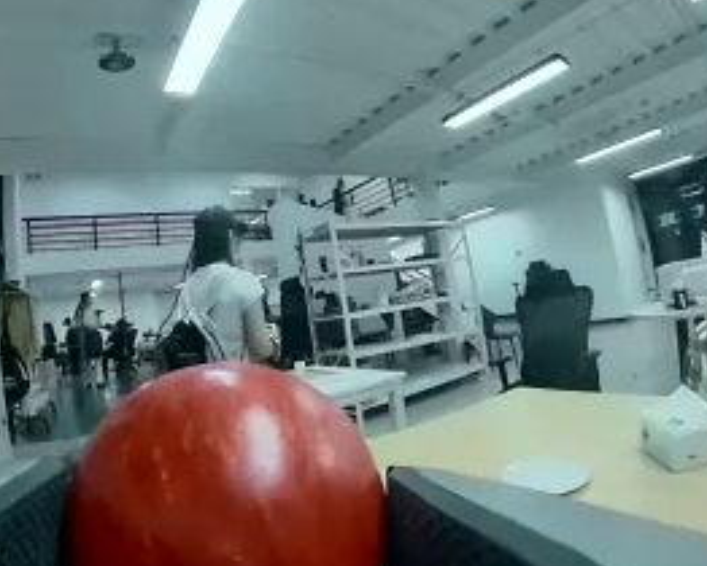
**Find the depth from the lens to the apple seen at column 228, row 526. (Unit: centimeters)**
approx. 6.2 cm

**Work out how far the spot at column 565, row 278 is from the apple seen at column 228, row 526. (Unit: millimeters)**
approx. 3002 mm

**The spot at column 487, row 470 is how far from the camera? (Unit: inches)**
approx. 32.4 in

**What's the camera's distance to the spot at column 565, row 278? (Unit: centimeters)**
approx. 271.4 cm

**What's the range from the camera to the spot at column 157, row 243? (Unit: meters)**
approx. 4.572 m

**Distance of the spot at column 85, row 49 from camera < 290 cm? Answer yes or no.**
yes

